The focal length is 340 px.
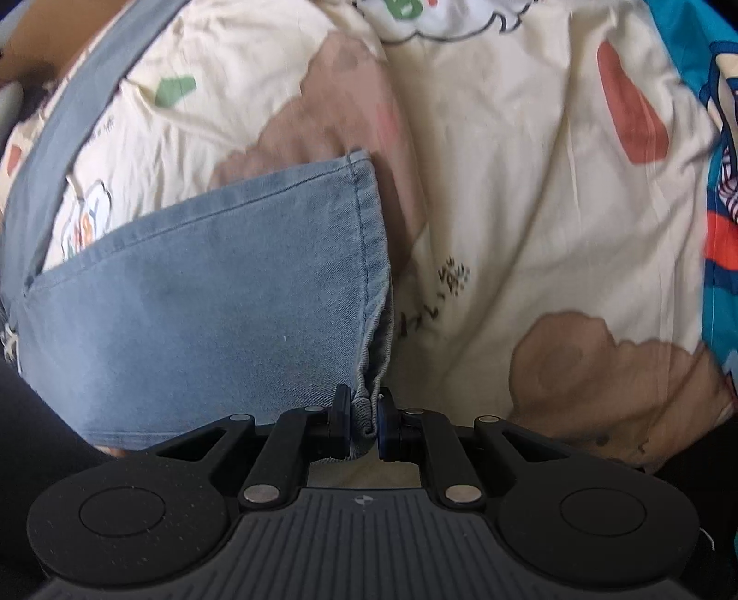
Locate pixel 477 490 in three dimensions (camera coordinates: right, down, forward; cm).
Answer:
(2.0, 3.4, 5.7)

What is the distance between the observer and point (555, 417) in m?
0.214

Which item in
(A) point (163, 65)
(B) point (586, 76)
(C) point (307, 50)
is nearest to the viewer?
(B) point (586, 76)

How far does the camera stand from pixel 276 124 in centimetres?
25.2

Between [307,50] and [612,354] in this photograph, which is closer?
[612,354]

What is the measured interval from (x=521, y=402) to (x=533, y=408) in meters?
0.011

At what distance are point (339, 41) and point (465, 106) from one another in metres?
0.118

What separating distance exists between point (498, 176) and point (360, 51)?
14.7cm

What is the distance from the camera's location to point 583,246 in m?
0.201

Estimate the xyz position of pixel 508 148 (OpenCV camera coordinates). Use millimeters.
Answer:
(95, -114, 205)

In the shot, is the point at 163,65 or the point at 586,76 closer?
the point at 586,76

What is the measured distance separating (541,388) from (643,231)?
13.8 centimetres

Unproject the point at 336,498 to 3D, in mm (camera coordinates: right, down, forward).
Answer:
(-6, 34, 56)

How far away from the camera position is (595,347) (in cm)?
20.2

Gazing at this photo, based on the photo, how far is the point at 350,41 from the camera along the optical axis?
21.2cm

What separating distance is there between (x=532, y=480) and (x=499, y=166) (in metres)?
0.210

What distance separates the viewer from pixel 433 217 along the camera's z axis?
230 millimetres

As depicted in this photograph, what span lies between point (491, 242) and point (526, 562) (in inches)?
8.11

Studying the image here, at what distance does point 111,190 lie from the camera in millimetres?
321

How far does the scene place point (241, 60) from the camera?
0.256m

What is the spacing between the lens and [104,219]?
0.327m

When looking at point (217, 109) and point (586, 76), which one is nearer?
point (586, 76)

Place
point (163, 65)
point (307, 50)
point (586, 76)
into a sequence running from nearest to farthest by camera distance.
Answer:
point (586, 76)
point (307, 50)
point (163, 65)
